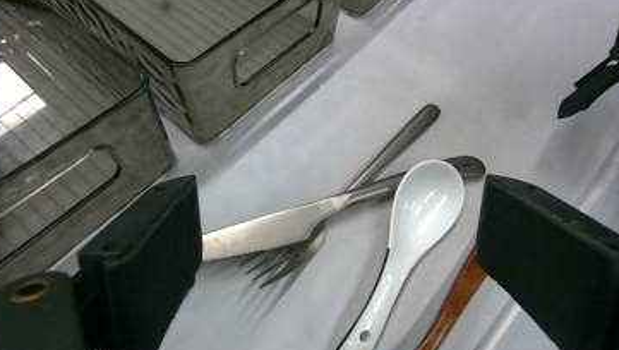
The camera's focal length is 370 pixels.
Question: how far away is point (242, 165) from the camera in this shot
A rough figure will do.
Answer: The depth is 25 cm.

Question: how far away is point (153, 218) from the camera in this shot
A rough figure will do.
Answer: The depth is 8 cm.

Question: how far away is point (580, 316) from the camera in this shot
A rough figure will do.
Answer: The depth is 7 cm.

Question: how far away is point (422, 230) from the camera in this shot
A rough figure will do.
Answer: The depth is 23 cm.

Question: how far away is point (290, 33) from the camera in this shot
A rough figure will do.
Answer: The depth is 31 cm.

